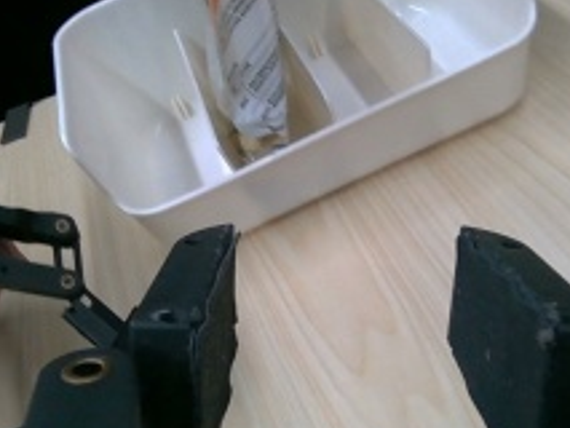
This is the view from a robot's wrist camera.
Operator: Which is nearest the camera out of point column 113, row 108 and point column 218, row 271?
Robot: Point column 218, row 271
Operator: Please report how much more distance separates the camera from point column 108, row 100 than from point column 381, row 354. No need to be exact.
Robot: Around 11 cm
Operator: From the camera's point of view, which is nearer: point column 108, row 159 or point column 370, row 402?
Robot: Point column 370, row 402
Operator: Where along the depth axis is point column 70, row 169, counting from the camera? No need to be exact.
Robot: Around 41 cm
